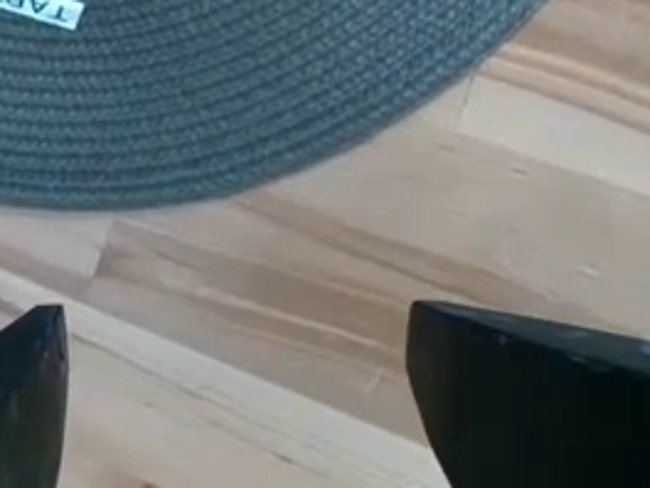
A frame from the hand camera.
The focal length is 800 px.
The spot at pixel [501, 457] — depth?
About 9.0 cm
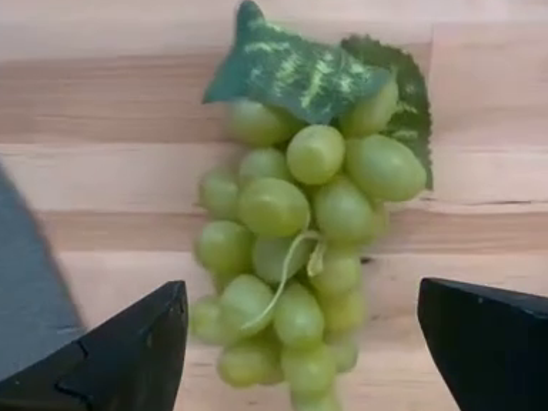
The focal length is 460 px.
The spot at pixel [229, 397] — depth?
About 20.5 cm
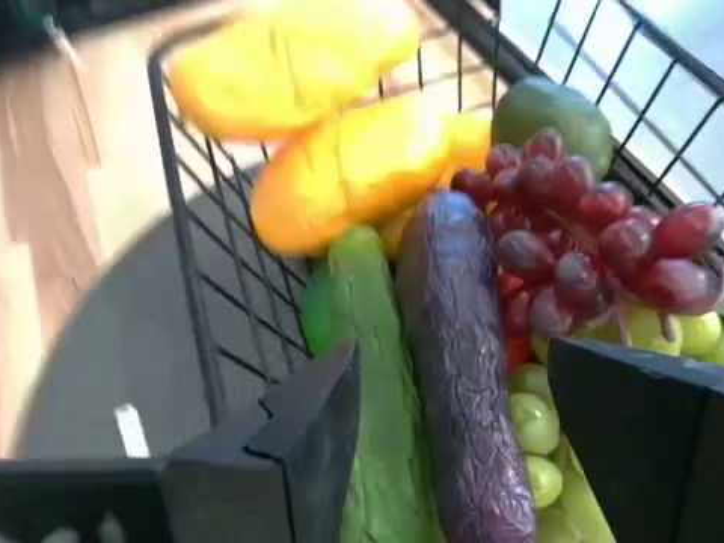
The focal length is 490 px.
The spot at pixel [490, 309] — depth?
About 17.0 cm
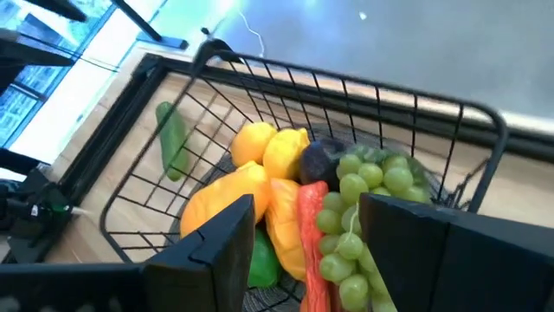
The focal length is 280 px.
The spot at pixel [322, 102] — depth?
About 36.9 cm
